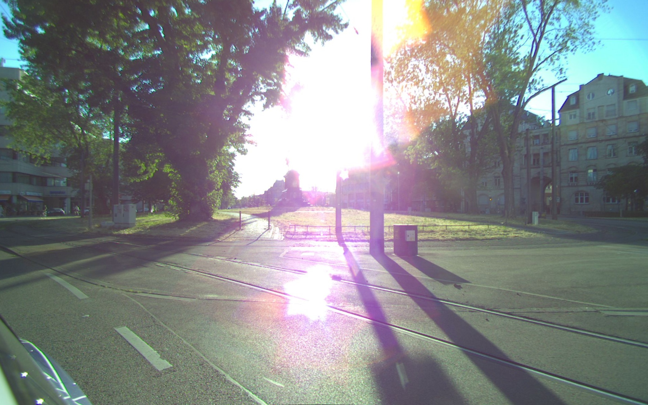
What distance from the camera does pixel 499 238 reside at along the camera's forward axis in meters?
15.9

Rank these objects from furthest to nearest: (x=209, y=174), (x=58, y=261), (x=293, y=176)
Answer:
(x=293, y=176), (x=209, y=174), (x=58, y=261)

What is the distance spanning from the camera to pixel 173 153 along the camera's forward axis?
19.4 metres

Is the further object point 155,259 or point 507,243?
point 507,243

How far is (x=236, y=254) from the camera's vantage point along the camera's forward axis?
1039 centimetres

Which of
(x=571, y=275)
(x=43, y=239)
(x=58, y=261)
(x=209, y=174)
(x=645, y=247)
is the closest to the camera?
(x=571, y=275)

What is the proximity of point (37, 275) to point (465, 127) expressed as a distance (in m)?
33.8

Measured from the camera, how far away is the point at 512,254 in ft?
33.6

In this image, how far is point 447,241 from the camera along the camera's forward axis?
14936 mm

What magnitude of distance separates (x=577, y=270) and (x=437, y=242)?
7527 millimetres

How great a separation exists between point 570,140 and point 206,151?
7315 centimetres

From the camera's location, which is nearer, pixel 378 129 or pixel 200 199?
pixel 378 129

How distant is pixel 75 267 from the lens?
837 cm

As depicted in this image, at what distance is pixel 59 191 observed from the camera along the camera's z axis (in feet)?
225

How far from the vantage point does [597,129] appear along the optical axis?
6232 cm

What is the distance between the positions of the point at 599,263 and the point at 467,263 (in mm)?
3232

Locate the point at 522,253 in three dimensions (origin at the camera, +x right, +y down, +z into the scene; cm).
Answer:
(637, 157, 1050)

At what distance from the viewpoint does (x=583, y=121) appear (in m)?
64.1

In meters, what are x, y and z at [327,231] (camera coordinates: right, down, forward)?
(0.46, 1.58, 18.39)

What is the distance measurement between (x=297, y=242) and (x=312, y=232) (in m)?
2.57

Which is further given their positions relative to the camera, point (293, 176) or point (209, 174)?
point (293, 176)

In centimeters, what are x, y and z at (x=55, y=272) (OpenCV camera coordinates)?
(-601, 159, 769)

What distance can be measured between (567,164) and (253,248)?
7437 centimetres
